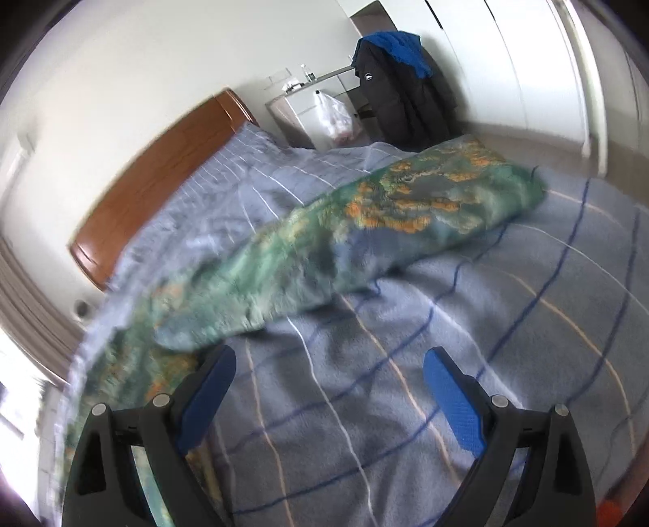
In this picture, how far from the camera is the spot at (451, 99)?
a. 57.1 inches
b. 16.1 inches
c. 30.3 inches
a
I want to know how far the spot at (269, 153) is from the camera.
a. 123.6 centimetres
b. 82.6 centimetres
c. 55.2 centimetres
a
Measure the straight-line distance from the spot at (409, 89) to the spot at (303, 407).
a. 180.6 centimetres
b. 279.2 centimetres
a
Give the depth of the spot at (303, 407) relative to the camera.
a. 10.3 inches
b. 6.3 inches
b
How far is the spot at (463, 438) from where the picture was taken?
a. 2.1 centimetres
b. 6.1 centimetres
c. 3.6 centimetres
b
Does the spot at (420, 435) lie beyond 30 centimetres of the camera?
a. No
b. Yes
a
